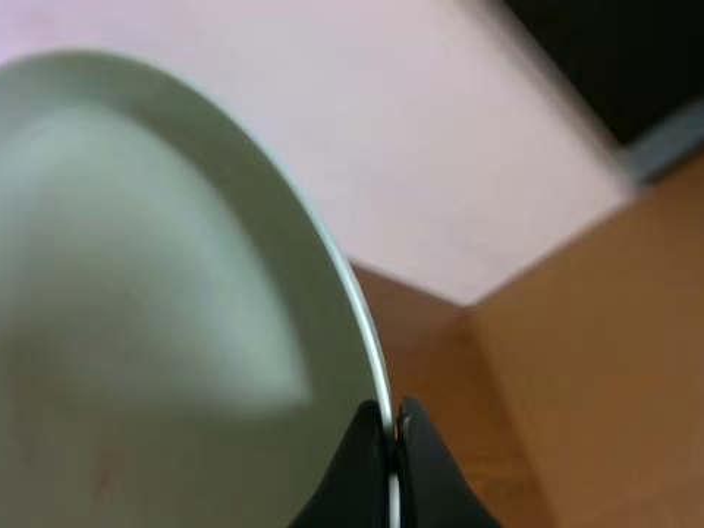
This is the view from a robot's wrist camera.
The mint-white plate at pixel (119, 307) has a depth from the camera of 12 centimetres.
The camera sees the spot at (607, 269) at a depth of 76 centimetres.
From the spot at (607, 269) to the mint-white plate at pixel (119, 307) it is 80 centimetres.
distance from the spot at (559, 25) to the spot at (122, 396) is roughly 53 centimetres
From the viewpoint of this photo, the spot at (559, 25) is 48 centimetres away.
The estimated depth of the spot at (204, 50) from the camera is 44 centimetres.
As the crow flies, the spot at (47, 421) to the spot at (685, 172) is 86 centimetres.
